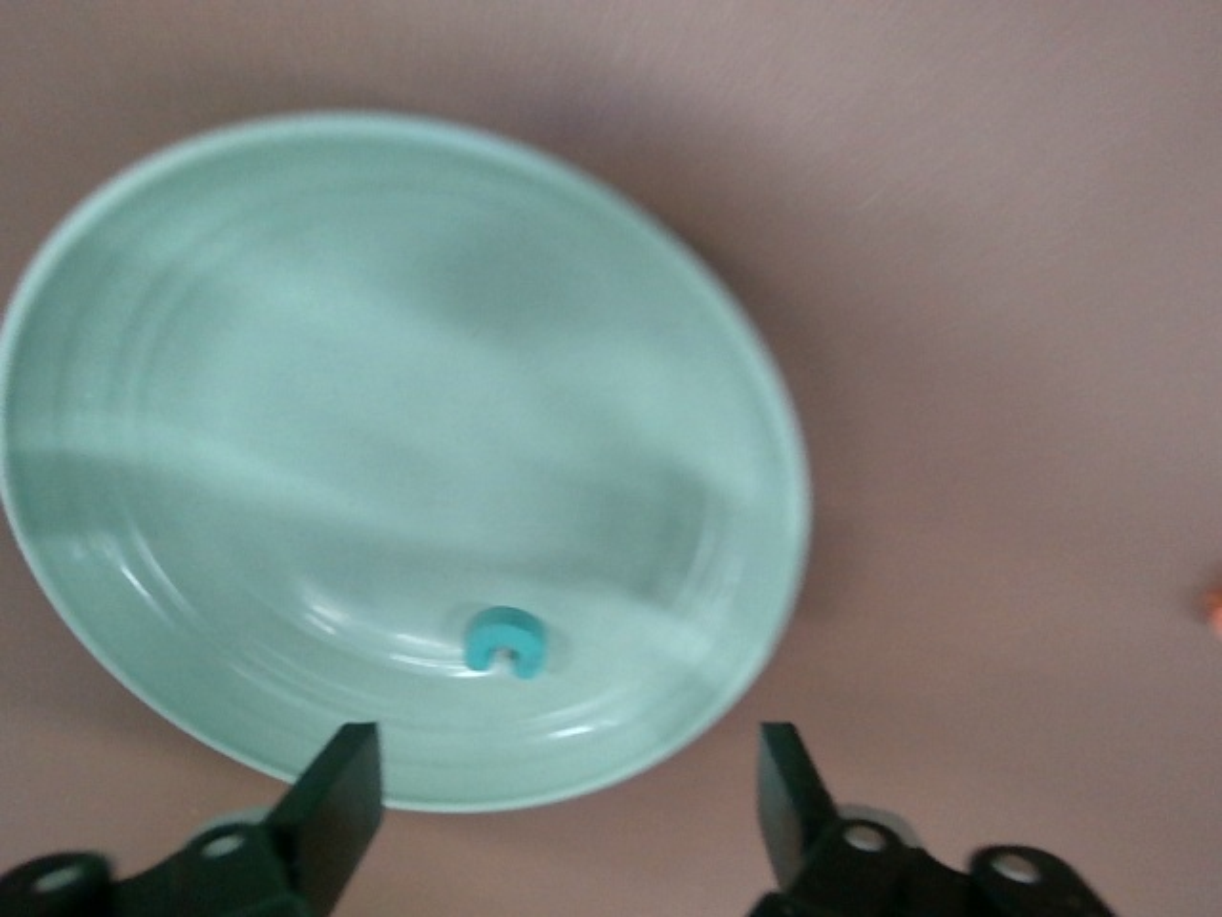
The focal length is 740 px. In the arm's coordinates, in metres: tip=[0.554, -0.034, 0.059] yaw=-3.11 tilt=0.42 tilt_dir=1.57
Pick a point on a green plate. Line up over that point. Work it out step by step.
Green plate: pixel (358, 383)
Spot straight below the gripper: (582, 589)
Gap right in the picture ≈ -0.054 m
Gap up in the picture ≈ 0.064 m
Picture right, in the arm's axes = (cos(yaw), sin(yaw)) = (cos(-3.11), sin(-3.11)) = (-1.000, -0.032)
Picture up, in the arm's axes = (-sin(yaw), cos(yaw)) = (0.032, -1.000)
Move = gap right * picture right + gap up * picture up = -0.054 * (-1.000, -0.032) + 0.064 * (0.032, -1.000) = (0.056, -0.062) m
Goal = tip + move = (0.554, -0.034) + (0.056, -0.062) = (0.610, -0.096) m
Length of the move = sqrt(0.056^2 + (-0.062)^2) = 0.084 m
Lined up before the move (within 0.02 m)? 0.084 >= 0.02, so no
